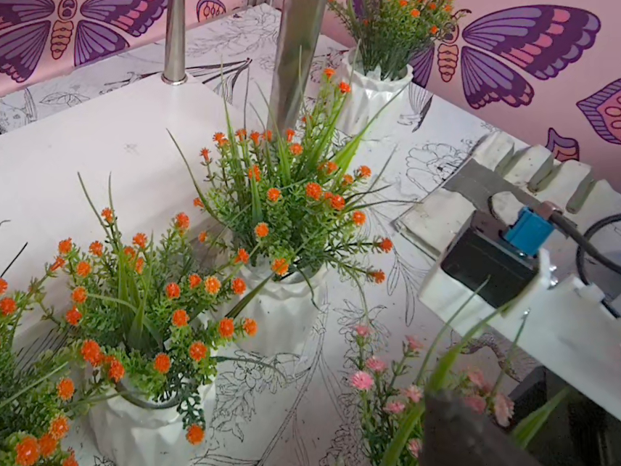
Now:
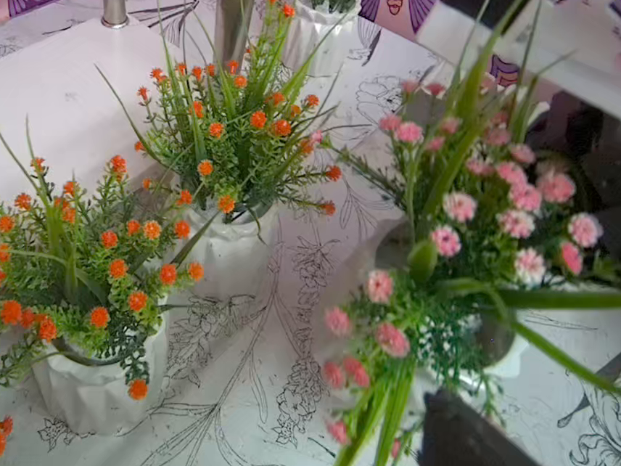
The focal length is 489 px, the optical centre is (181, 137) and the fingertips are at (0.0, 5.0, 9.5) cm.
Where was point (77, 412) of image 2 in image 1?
[127, 453]
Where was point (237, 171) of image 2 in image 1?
[290, 234]
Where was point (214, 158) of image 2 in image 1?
[269, 221]
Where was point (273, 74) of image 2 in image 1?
[327, 143]
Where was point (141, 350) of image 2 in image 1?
[196, 398]
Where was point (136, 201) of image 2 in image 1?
[193, 254]
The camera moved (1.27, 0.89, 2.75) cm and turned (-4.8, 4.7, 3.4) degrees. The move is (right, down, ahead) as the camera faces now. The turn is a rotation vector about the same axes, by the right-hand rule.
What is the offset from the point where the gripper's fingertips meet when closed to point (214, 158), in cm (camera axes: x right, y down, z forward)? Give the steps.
Match in image 1: (269, 221)
Lens distortion: small
Without the rotation = (269, 221) rotated by (4.8, -4.7, -3.4) degrees = (231, 175)
Parallax in x = 231 - 214 = 17 px
Pixels from centre = 231 - 181 = 50 px
Depth = (focal length * move right - pixels from centre * move ahead) / parallax = (489 * 1.27 - 50 * 2.75) / 17 = (621.03 - 137.5) / 17 = 483.53 / 17 = 28.4 cm
Right of the camera = (x - centre x) * depth / focal length = (214 - 181) * 28.4 / 489 = 1.9 cm
Down from the camera = (y - centre y) * depth / focal length = (158 - 137) * 28.4 / 489 = 1.2 cm
Offset = (right, down, depth) - fingertips = (1.9, 1.2, 28.4) - (0.0, 5.0, 9.5) = (1.9, -3.8, 18.9) cm
Between the fingers? no
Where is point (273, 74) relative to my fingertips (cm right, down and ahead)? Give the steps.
Match in image 1: (327, 143)
Lens distortion: small, but non-square pixels can throw off triangulation
Depth by eye: about 32.2 cm
Right of the camera: about 6.1 cm
Down from the camera: about -3.9 cm
Offset = (right, down, depth) - fingertips = (6.1, -3.9, 32.2) - (0.0, 5.0, 9.5) = (6.1, -8.9, 22.7) cm
Between the fingers? no
